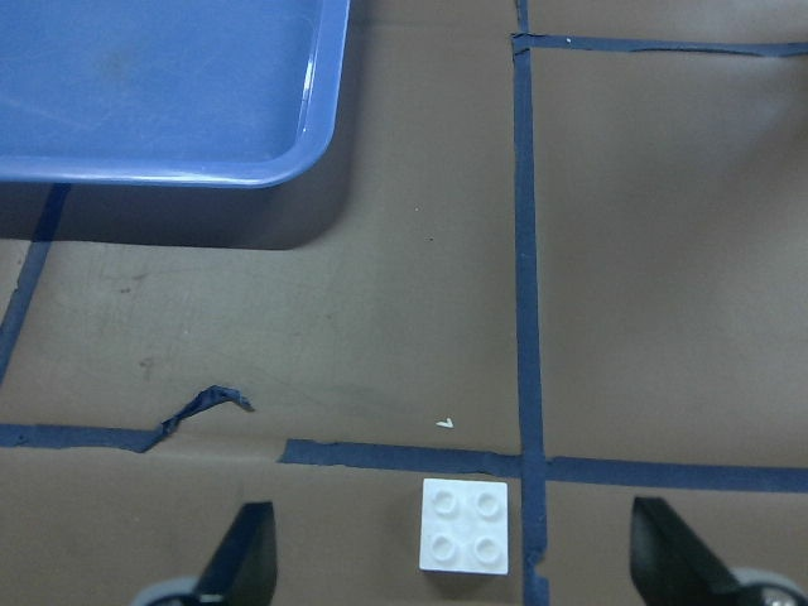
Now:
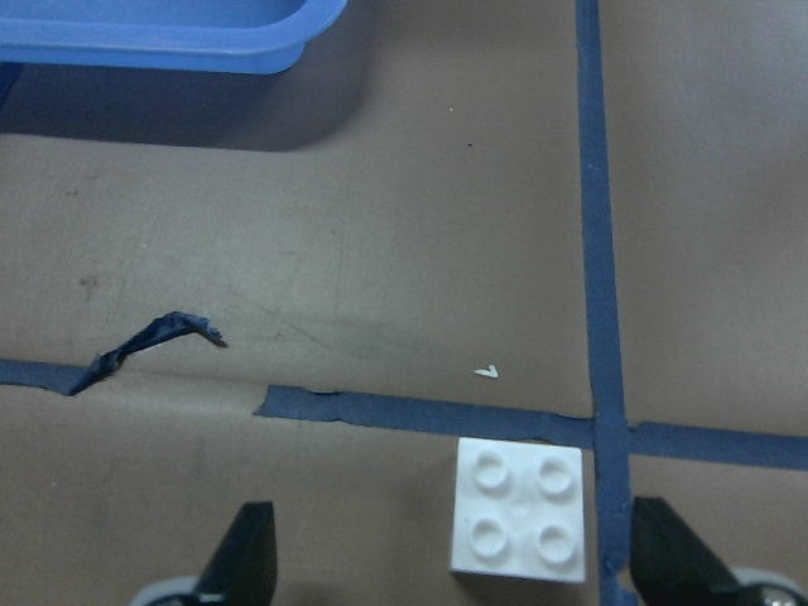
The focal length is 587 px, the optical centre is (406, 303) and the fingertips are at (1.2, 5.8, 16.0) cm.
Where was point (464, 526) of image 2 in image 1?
[427, 540]
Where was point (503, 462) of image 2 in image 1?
[453, 496]
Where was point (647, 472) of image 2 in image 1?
[558, 493]
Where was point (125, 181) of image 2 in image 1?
[166, 279]
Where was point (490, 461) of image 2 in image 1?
[444, 495]
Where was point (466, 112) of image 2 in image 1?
[428, 211]
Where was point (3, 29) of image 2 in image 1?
[64, 171]
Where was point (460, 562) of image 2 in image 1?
[425, 564]
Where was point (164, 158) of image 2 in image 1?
[195, 258]
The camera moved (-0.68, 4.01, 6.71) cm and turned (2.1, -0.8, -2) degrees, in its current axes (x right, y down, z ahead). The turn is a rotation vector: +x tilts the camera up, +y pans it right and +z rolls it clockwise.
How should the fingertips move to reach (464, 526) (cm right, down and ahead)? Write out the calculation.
Same point in image 1: (427, 540)
Lens distortion: small
Corrected for the turn = (427, 540) rotated by (-2.1, 0.8, 2) degrees = (427, 566)
Disparity in y = 566 - 526 = 40 px
Pixels from centre = 566 - 303 = 263 px
Depth = (focal length * move down - pixels from centre * move ahead) / disparity = (587 * 4.01 - 263 * 6.71) / 40 = (2353.87 - 1764.73) / 40 = 589.14 / 40 = 14.7 cm
Right of the camera = (x - centre x) * depth / focal length = (464 - 406) * 14.7 / 587 = 1.5 cm
Down from the camera = (y - centre y) * depth / focal length = (526 - 303) * 14.7 / 587 = 5.6 cm
From the fingertips = (right, down, depth) - fingertips = (1.5, 5.6, 14.7) - (1.2, 5.8, 16.0) = (0.3, -0.2, -1.3) cm
Between the fingers? yes
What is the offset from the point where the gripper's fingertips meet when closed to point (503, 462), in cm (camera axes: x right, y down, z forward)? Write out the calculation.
Same point in image 1: (453, 496)
Lens distortion: small
Corrected for the turn = (453, 496) rotated by (-2.1, 0.8, 2) degrees = (455, 522)
Disparity in y = 522 - 462 = 60 px
Pixels from centre = 522 - 303 = 219 px
Depth = (focal length * move down - pixels from centre * move ahead) / disparity = (587 * 4.01 - 219 * 6.71) / 60 = (2353.87 - 1469.49) / 60 = 884.38 / 60 = 14.7 cm
Right of the camera = (x - centre x) * depth / focal length = (503 - 406) * 14.7 / 587 = 2.4 cm
Down from the camera = (y - centre y) * depth / focal length = (462 - 303) * 14.7 / 587 = 4.0 cm
From the fingertips = (right, down, depth) - fingertips = (2.4, 4.0, 14.7) - (1.2, 5.8, 16.0) = (1.2, -1.8, -1.3) cm
Between the fingers? no
